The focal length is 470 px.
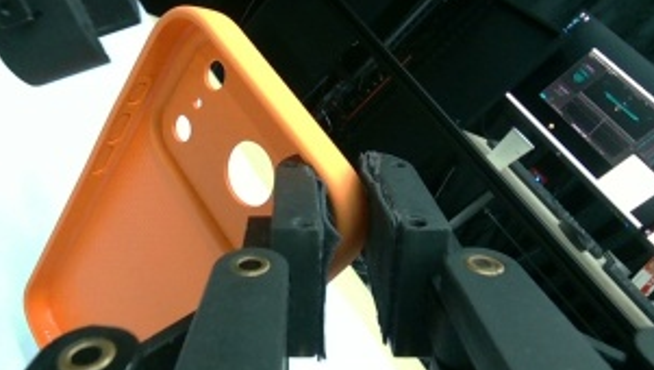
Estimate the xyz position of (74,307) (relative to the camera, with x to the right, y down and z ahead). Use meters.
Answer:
(-0.094, 0.046, 0.172)

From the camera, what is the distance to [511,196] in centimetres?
108.4

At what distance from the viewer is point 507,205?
1.076m

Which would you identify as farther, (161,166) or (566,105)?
(566,105)

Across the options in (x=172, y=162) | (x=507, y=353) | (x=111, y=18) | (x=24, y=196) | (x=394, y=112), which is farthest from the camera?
(x=394, y=112)

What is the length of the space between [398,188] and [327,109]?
201.5cm

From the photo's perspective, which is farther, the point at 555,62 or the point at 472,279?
the point at 555,62

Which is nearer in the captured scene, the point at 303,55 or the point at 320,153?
the point at 320,153

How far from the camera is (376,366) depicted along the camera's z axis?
41.5 centimetres

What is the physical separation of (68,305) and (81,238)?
3.4cm

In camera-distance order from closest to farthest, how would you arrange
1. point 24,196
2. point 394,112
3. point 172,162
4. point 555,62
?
point 172,162
point 24,196
point 555,62
point 394,112

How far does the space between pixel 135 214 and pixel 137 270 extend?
0.066 feet

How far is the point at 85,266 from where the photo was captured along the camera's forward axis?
6.29 inches

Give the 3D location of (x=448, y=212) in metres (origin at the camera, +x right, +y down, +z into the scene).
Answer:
(0.456, 0.101, 1.819)

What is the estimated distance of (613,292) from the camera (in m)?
1.074

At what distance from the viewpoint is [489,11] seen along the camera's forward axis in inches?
70.99

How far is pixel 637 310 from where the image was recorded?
1176 mm

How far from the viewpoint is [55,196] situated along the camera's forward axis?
0.287m

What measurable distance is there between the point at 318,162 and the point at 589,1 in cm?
215.2

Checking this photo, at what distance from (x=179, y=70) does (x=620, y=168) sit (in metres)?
1.598

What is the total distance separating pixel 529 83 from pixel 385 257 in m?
1.649

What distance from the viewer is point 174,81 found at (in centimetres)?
11.5

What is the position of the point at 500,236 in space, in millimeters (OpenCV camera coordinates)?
(633, 185, 1774)
